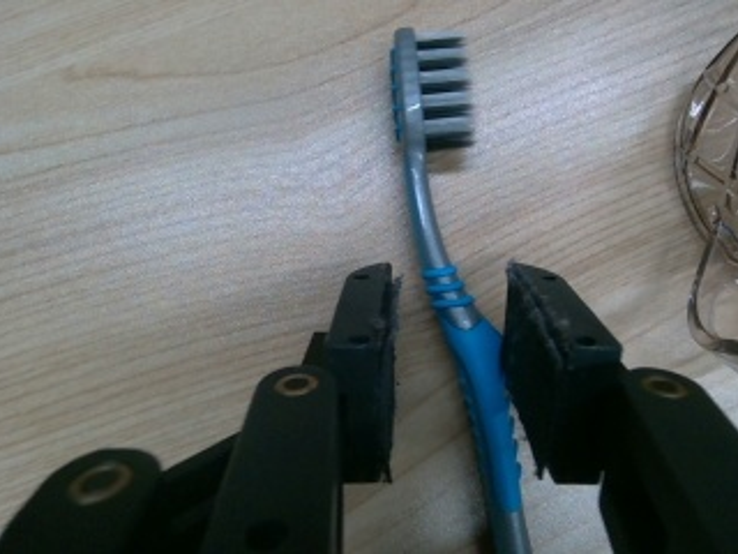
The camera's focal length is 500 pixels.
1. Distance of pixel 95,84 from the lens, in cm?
12.2
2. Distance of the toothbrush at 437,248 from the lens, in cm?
10.8
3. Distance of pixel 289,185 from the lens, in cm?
11.8
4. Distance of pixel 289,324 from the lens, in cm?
11.4
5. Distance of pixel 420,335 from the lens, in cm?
11.3
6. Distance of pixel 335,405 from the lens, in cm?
6.5
